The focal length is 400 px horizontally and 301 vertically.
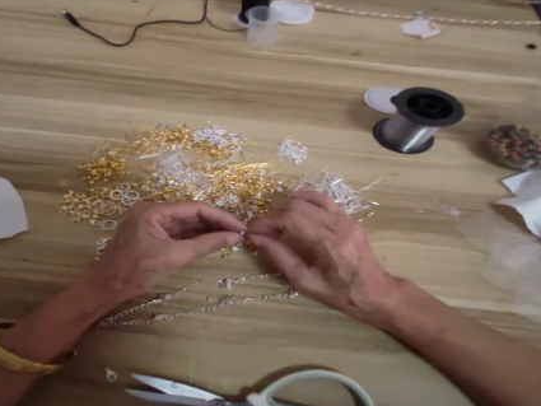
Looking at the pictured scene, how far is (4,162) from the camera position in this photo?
0.370m

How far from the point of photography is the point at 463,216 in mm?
400

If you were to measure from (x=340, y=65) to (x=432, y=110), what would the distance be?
0.175 metres

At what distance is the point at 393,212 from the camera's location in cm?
38.9

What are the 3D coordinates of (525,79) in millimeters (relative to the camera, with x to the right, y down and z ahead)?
(326, -211, 513)

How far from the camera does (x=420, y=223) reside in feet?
1.271

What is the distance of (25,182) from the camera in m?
0.361

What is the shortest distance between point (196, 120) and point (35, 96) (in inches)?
7.42

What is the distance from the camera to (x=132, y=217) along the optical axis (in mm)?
281

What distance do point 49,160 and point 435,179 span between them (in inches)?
15.47

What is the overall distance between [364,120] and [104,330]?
1.226 feet

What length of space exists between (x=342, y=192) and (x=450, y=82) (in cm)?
26.2

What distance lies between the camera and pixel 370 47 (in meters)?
0.517

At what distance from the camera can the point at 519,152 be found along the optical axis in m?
0.408

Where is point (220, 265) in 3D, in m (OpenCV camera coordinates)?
(-0.044, 0.069, 0.344)

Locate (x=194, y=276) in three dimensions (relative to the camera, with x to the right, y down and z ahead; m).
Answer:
(-0.064, 0.079, 0.336)

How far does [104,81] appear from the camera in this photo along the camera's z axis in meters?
0.438
